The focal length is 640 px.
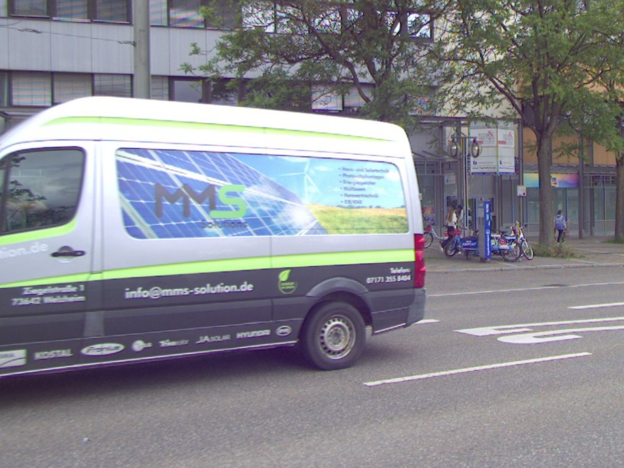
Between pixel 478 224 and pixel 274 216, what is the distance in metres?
14.2

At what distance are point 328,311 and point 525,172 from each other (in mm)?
27163

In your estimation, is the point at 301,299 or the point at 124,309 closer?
the point at 124,309

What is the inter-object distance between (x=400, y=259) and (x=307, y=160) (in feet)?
4.93

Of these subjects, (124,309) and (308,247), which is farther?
(308,247)

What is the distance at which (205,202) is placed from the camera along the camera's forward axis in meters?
6.02

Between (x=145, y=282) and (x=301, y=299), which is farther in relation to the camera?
(x=301, y=299)

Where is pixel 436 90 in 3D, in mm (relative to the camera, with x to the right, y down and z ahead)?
(5408, -5968, 27043)

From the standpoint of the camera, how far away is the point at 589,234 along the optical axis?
105 feet

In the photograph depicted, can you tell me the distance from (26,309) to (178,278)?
121 centimetres

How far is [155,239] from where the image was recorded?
227 inches

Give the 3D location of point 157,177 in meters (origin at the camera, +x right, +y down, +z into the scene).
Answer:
(-1.36, -0.48, 5.82)

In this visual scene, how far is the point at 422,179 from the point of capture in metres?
7.17

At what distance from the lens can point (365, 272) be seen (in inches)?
266

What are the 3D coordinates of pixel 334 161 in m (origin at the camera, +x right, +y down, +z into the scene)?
(0.23, -0.73, 6.65)

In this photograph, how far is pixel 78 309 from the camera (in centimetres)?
550

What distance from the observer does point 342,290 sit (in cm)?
662

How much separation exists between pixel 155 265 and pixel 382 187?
2.52 m

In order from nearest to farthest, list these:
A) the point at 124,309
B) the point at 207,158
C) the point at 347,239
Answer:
1. the point at 124,309
2. the point at 207,158
3. the point at 347,239

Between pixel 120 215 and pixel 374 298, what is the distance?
8.74 feet

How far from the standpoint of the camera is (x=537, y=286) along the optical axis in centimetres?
1385

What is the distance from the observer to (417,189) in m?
7.09

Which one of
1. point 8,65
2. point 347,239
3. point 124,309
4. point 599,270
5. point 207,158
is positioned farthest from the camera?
point 8,65
